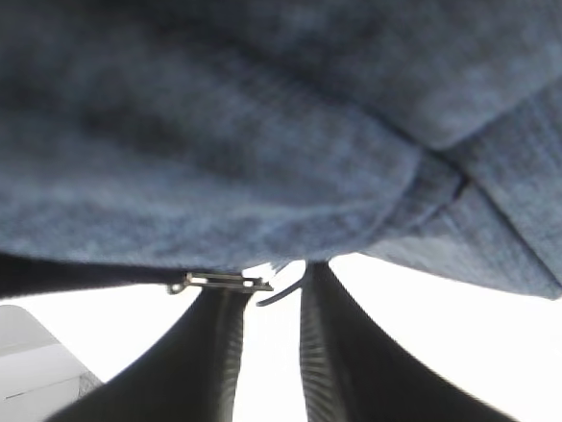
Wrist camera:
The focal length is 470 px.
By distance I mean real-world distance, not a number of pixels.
1. How far is the spot at 261,374 located from the spot at 207,414?
5 inches
2. Could you check which is nearer to the camera, the spot at 221,295 or the spot at 196,387?
the spot at 196,387
3. how far away is the spot at 233,344 from the camera in this shot
4 inches
4. I'm trying to tell which is farther from the camera, the spot at 261,374 or the spot at 452,395.
the spot at 261,374
5. I need to know: is the spot at 218,420 over 6 inches from the camera? Write 1 for yes and 0 for no.
0
6. Any idea how far the spot at 452,395 is from the spot at 221,295?
2 inches
